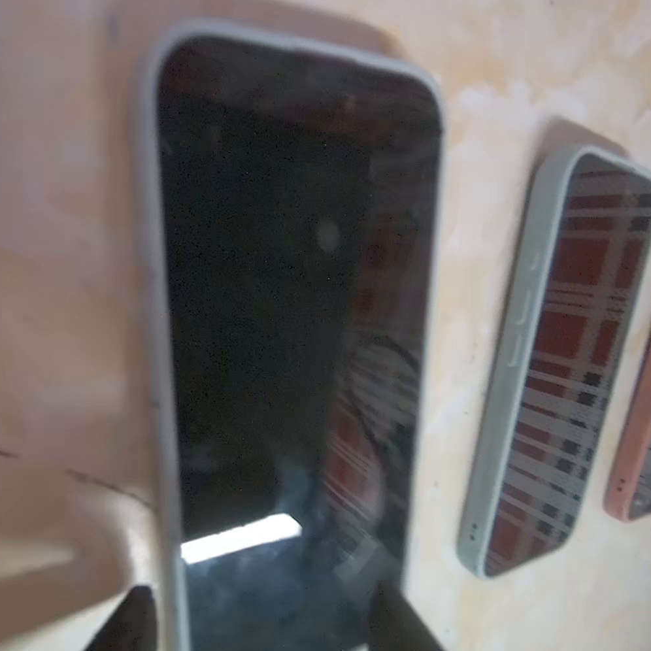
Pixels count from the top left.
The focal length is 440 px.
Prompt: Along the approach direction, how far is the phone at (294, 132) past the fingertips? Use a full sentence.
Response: The axial distance from the jaws to the phone at (294, 132) is 41 mm.

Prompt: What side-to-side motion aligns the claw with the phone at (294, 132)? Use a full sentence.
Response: In the left-right direction, the phone at (294, 132) is displaced from the claw by 8 mm to the right.

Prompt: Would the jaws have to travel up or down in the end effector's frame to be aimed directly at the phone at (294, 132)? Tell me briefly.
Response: Move up.

